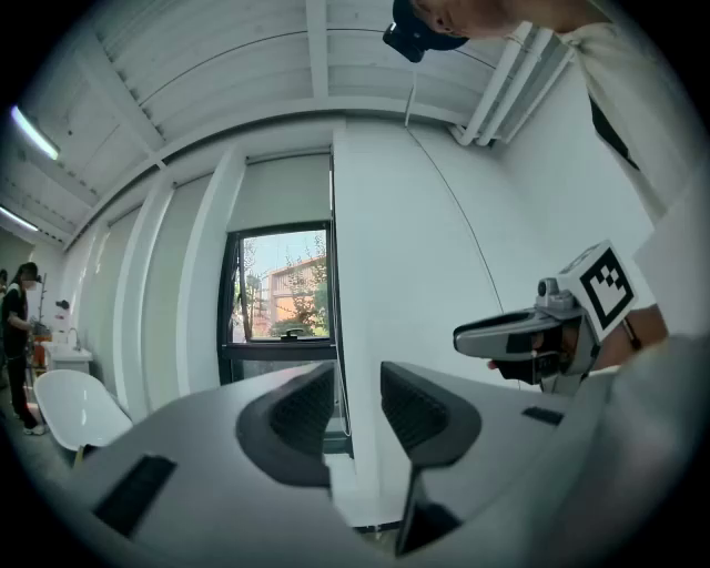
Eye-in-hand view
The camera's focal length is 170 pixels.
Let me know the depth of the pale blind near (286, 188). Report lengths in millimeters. Estimated at 1043 mm.
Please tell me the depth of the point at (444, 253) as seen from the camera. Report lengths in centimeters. Looks like 75.3 cm.
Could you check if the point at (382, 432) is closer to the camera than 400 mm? No
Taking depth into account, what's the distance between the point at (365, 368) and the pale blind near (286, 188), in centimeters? Roughly 121.5 cm in a straight line.
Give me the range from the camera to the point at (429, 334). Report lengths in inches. 25.7 in, roughly.
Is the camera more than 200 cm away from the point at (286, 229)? No
